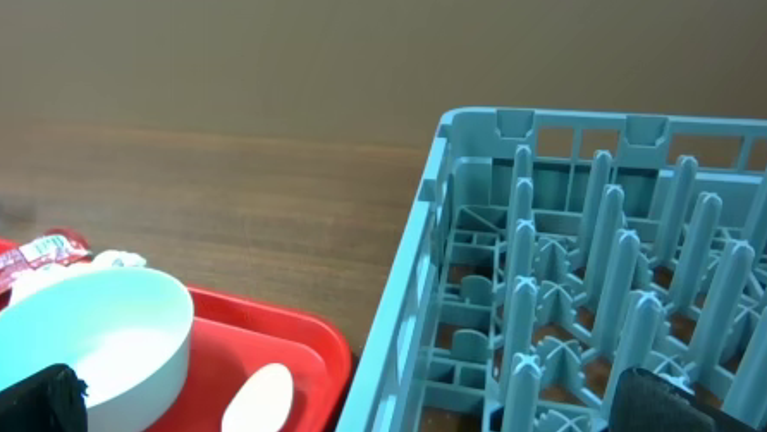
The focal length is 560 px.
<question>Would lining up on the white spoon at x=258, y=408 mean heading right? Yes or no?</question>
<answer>No</answer>
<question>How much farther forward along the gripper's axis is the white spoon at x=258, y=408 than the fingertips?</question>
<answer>Around 6.0 inches</answer>
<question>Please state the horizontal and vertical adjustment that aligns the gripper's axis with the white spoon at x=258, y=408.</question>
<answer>Left: 1.9 inches, then down: 6.4 inches</answer>
